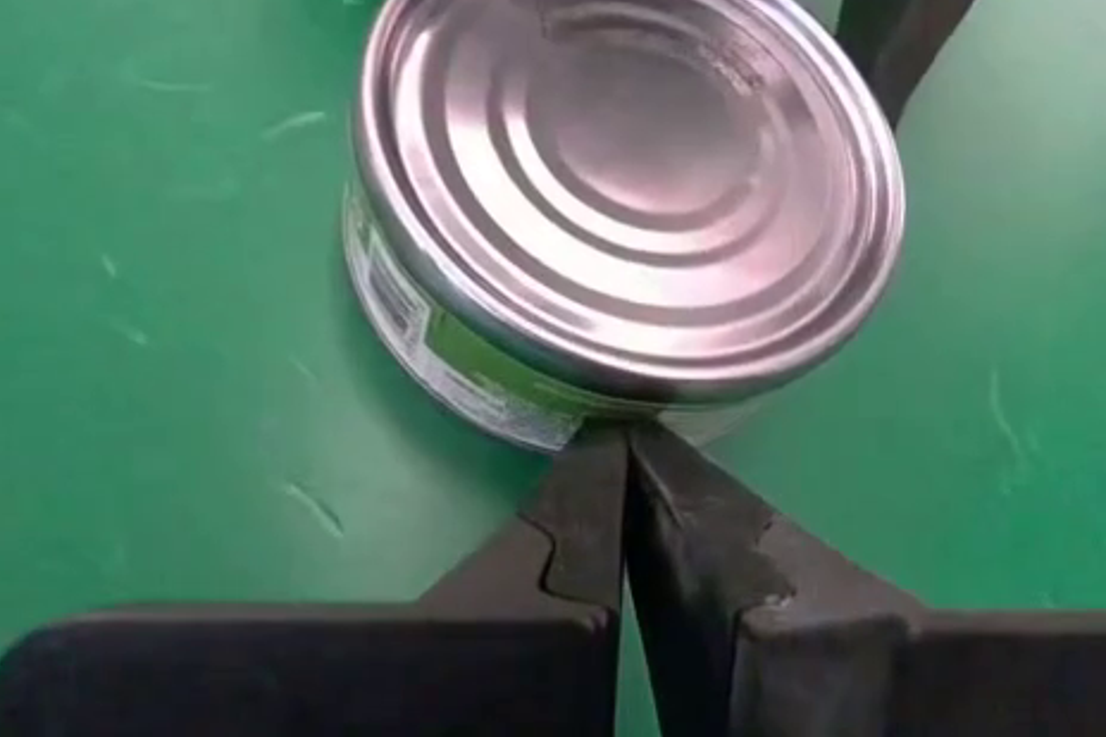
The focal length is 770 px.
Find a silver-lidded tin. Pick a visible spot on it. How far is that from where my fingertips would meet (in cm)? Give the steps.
Where the fingertips would meet: at (630, 453), depth ≈ 11.0 cm
Silver-lidded tin: at (625, 203), depth ≈ 9.9 cm
Ahead = object depth - fingertip depth = 9.9 - 11.0 = -1.1 cm
Right of the fingertips ≈ -0.2 cm
Down from the fingertips ≈ -3.4 cm
Straight-line distance = sqrt(ahead^2 + right^2 + down^2) = sqrt((-1.1)^2 + (-0.2)^2 + (-3.4)^2) = 3.6 cm
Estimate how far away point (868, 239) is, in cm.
10.5
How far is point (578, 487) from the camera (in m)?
0.079
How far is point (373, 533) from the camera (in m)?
0.111
